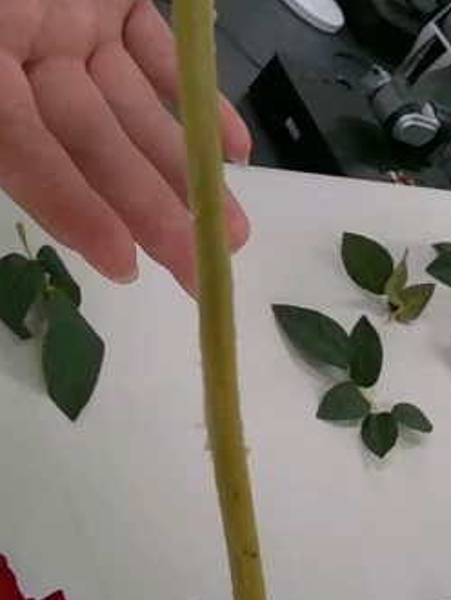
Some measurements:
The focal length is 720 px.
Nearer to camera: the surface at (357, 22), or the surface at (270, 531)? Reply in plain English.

The surface at (270, 531) is in front.

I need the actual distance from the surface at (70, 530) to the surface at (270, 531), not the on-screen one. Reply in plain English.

Around 5.1 inches, point to point.

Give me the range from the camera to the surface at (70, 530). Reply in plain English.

I'd estimate 14.0 inches.

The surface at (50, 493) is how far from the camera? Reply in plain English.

Roughly 14.2 inches from the viewpoint.

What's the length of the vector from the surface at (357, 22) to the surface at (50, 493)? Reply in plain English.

Roughly 149.1 inches.

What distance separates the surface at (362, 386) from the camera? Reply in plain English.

I'd estimate 22.1 inches.

